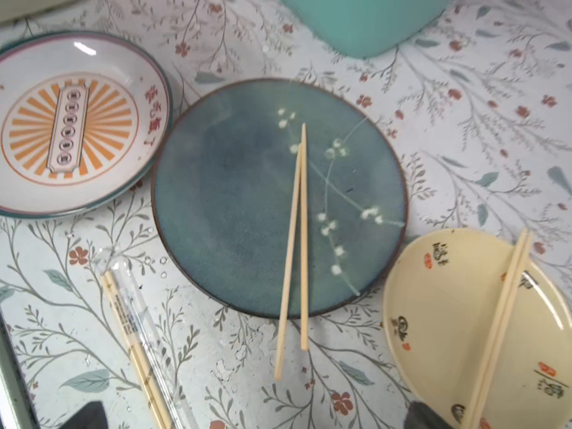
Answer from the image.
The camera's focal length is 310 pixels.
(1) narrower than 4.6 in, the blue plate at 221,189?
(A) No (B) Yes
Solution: (A)
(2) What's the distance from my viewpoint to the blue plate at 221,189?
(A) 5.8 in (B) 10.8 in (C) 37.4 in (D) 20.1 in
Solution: (B)
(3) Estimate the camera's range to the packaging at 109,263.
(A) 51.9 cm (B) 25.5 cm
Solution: (B)
